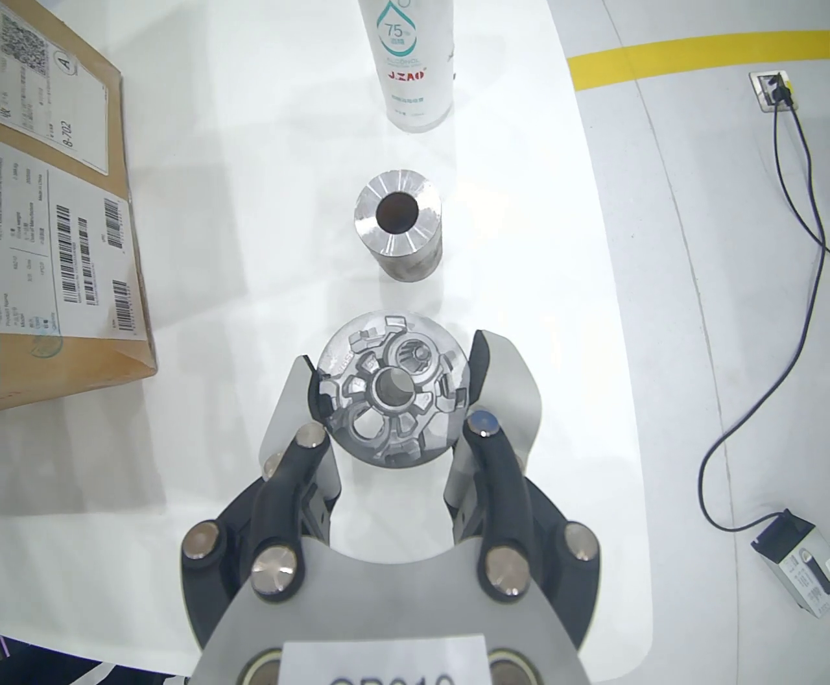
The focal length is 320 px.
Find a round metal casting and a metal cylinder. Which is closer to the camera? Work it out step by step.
Round metal casting: pixel (390, 402), depth ≈ 10.8 cm
Metal cylinder: pixel (399, 228), depth ≈ 13.6 cm
Compare the depths: 10.8 < 13.6
Closer: round metal casting
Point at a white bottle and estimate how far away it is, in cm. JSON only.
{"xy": [410, 58], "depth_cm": 12.9}
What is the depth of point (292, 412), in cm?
9.8
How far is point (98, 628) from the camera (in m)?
0.227
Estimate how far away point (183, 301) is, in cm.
20.9
